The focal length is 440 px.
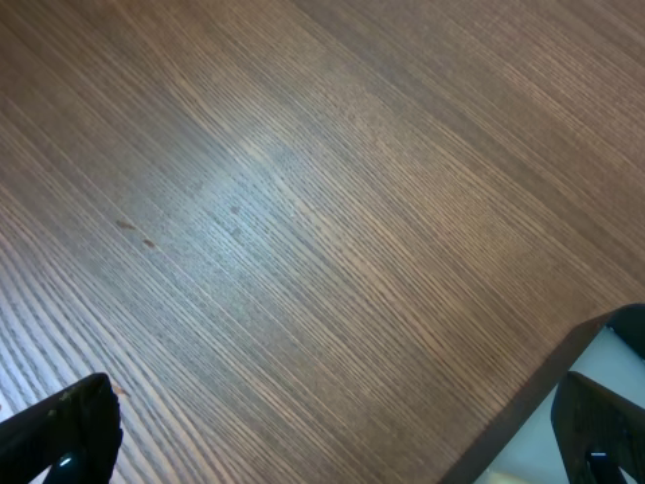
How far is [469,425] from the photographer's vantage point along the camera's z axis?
24.8 centimetres

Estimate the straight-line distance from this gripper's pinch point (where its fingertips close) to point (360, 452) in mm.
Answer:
170

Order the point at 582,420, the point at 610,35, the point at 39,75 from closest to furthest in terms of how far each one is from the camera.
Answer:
the point at 582,420
the point at 39,75
the point at 610,35

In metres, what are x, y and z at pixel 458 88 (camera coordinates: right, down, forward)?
(0.096, -0.108, 0.303)

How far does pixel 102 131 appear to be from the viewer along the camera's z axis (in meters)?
0.284

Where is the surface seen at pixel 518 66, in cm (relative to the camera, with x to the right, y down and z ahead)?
(14.2, -12.7, 30.9)

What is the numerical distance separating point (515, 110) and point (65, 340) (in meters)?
0.322

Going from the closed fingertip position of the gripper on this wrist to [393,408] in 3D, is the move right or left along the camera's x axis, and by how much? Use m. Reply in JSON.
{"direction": "right", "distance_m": 0.038}

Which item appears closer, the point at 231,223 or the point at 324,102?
the point at 231,223

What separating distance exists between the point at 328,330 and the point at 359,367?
28 millimetres

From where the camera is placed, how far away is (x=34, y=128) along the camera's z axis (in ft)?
0.926

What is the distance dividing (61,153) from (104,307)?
0.103 m

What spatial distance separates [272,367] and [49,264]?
0.478ft

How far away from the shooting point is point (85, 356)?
249 mm

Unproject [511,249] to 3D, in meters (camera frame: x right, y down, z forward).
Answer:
(0.121, 0.005, 0.275)

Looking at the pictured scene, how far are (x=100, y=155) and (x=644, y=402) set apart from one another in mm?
366

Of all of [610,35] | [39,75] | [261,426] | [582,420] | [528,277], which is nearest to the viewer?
[582,420]

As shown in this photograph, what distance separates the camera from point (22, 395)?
0.797 feet

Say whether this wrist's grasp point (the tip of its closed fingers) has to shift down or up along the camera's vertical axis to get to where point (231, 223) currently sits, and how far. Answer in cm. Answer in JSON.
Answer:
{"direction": "up", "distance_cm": 4.5}

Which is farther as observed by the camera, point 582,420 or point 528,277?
point 528,277

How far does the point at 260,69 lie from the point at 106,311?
184 millimetres

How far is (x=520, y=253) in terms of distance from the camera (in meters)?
0.275

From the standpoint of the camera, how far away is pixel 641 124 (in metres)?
0.302

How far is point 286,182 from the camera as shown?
28.0 centimetres

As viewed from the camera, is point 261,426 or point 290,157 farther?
point 290,157

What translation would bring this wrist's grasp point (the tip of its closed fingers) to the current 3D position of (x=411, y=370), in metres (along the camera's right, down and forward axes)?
(0.050, 0.041, 0.159)

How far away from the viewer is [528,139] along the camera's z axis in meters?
0.295
